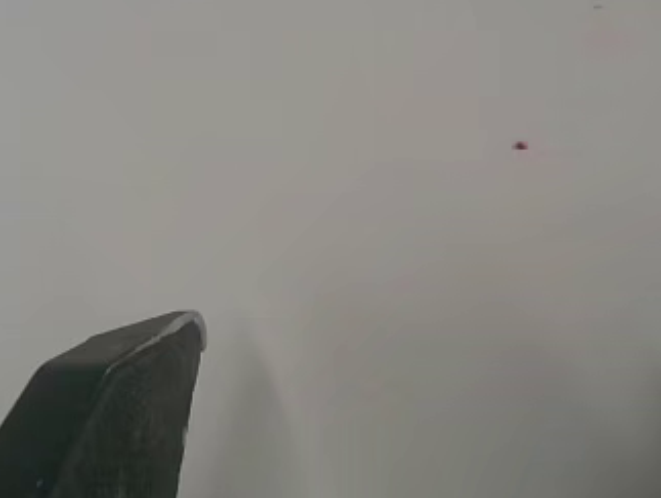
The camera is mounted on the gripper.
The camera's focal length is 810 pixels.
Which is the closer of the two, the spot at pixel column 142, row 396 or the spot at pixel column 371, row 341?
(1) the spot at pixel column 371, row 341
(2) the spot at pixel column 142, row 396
(2) the spot at pixel column 142, row 396
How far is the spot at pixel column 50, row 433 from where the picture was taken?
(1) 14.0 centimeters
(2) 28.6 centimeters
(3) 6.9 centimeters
(3) 6.9 centimeters
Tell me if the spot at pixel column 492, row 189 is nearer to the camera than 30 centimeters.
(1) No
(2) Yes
(2) Yes
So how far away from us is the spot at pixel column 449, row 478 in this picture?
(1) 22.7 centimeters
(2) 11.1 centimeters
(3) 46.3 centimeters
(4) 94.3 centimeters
(2) 11.1 centimeters
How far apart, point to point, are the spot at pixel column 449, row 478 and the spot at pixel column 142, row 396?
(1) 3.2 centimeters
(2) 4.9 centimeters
(2) 4.9 centimeters
